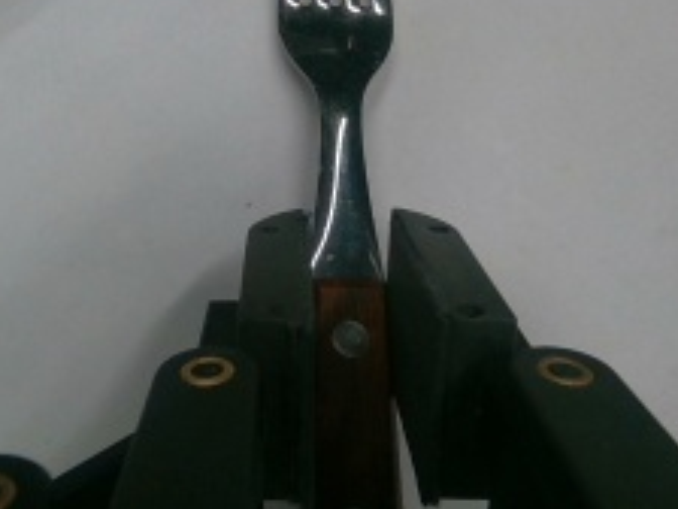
[request] pixel (x=570, y=134) or pixel (x=525, y=398) nearer to camera
[reply] pixel (x=525, y=398)
[request] I want to know how far pixel (x=534, y=501) is from pixel (x=570, y=134). (Unit: cm) Digits only.
[reply] 8.9
[request] When you look at this photo, can you tell me which of the two, pixel (x=534, y=501) or pixel (x=519, y=262), is positioned farther away from the camera that took it?
[reply] pixel (x=519, y=262)
